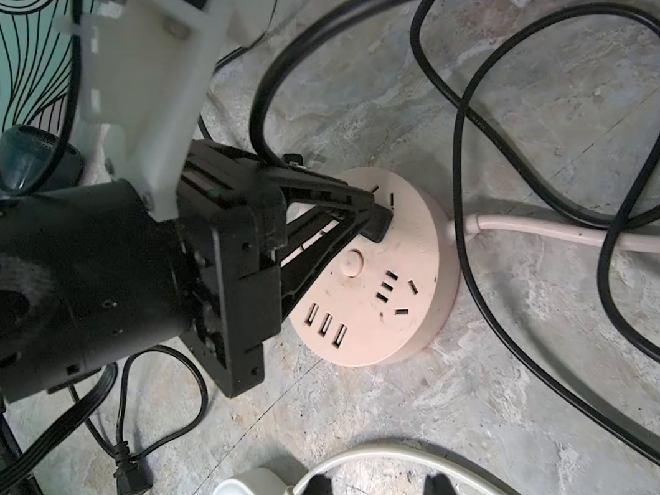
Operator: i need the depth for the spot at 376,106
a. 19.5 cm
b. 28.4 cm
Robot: b
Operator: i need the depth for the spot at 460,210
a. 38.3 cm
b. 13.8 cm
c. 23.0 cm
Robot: c
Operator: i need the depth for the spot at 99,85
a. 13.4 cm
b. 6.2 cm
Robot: a
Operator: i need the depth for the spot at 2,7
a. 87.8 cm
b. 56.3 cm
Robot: b
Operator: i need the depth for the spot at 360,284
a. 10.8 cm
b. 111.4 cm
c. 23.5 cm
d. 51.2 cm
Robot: c
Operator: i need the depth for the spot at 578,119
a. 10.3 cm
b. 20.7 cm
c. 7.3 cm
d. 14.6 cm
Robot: b
